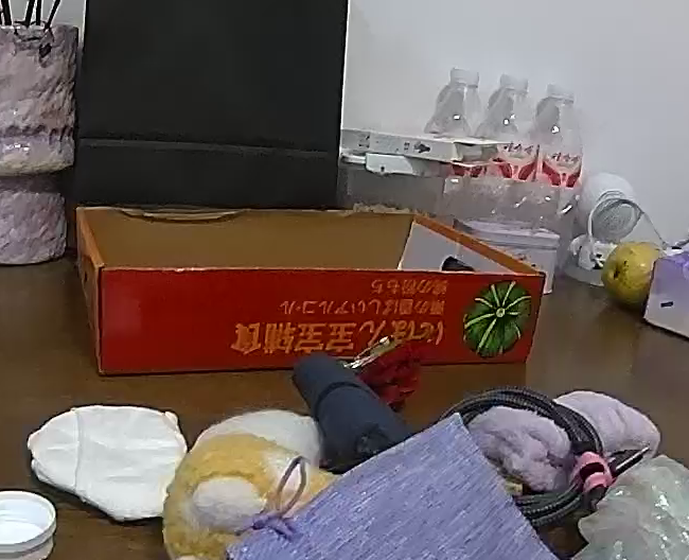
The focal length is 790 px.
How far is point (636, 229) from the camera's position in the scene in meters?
0.932

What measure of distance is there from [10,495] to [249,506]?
12.0 cm

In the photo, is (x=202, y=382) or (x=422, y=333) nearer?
(x=202, y=382)

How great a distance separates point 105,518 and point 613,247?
2.455 ft

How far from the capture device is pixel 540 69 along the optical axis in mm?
918

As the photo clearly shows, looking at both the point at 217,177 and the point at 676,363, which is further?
the point at 217,177

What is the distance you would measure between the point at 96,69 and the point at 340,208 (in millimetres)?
279

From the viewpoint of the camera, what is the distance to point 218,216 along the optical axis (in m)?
0.715

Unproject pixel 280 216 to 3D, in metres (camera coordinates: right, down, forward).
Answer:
(-0.059, -0.059, 0.737)

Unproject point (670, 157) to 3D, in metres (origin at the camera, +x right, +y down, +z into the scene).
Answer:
(0.433, -0.171, 0.980)

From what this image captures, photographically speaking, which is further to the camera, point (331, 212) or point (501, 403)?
point (331, 212)

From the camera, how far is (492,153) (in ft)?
2.626

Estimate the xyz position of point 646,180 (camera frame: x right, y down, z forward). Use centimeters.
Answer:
(39.6, -13.8, 98.2)

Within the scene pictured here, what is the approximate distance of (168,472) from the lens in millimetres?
352

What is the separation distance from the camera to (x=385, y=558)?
0.254m

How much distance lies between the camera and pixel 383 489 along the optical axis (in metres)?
0.270

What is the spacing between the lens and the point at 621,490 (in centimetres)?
30.7

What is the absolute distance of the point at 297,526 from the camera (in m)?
0.250

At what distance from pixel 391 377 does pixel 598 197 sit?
541 mm

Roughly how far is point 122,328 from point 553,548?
289mm

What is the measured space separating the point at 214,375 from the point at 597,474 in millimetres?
256

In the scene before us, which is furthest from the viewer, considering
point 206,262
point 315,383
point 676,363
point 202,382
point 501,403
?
point 206,262

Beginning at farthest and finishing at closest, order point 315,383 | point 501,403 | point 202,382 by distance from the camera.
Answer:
point 202,382, point 501,403, point 315,383
